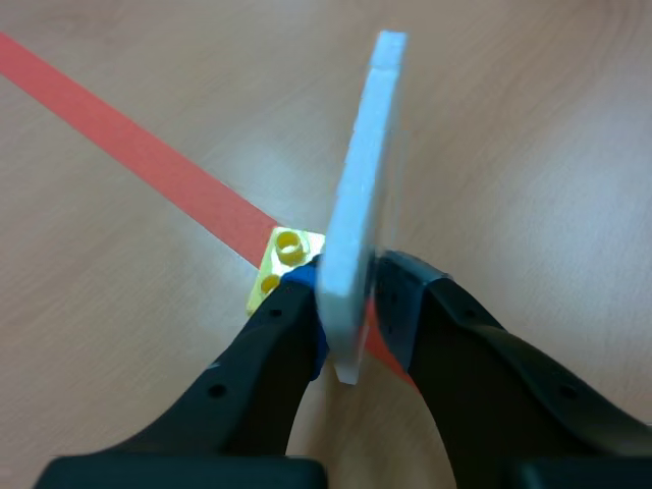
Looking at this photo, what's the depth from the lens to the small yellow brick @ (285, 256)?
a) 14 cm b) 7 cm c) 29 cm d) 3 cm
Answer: a) 14 cm
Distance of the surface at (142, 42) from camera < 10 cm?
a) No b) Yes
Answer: a) No
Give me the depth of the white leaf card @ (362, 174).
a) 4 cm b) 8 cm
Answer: b) 8 cm
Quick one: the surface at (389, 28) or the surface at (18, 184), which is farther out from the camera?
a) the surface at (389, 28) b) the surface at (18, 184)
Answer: a) the surface at (389, 28)
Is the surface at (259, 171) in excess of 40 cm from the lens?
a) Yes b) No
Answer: b) No
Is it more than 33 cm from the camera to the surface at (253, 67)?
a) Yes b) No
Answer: b) No
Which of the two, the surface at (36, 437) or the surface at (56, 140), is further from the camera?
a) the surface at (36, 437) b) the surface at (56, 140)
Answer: b) the surface at (56, 140)
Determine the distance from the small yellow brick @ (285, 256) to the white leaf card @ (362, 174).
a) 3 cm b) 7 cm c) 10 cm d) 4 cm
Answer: b) 7 cm
